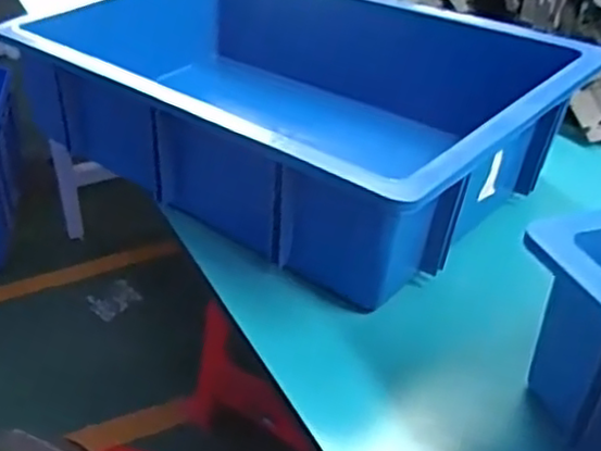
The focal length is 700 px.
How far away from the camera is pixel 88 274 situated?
63.84 inches

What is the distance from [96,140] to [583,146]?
18.94 inches

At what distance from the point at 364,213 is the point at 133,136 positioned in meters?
0.228

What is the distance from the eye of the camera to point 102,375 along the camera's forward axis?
1518 millimetres

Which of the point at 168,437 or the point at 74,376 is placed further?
the point at 74,376

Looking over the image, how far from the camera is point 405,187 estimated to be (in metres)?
0.454

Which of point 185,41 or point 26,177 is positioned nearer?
point 185,41

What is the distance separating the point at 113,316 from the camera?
1.574m

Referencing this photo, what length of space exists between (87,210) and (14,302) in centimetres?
34.4

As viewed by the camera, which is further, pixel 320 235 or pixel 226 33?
pixel 226 33

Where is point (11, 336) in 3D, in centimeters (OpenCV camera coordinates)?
(-66.9, 25.6, 152.7)

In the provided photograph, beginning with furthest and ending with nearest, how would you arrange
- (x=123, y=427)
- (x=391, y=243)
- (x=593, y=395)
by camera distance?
1. (x=123, y=427)
2. (x=391, y=243)
3. (x=593, y=395)

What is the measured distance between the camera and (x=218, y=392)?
4.219 ft

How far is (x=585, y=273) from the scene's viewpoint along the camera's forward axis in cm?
38.8

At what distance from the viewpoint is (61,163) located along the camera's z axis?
1.798 metres

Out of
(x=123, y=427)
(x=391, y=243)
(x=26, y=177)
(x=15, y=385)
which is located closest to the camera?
(x=391, y=243)

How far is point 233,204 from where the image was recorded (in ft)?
1.788

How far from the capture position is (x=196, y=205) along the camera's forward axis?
0.584m

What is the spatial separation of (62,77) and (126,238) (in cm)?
123.0

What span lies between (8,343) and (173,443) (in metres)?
0.532

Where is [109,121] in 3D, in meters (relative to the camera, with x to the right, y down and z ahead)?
(-0.171, -0.094, 0.610)

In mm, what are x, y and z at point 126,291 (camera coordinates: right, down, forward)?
(-411, 156, 1609)

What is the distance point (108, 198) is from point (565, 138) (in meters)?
1.289
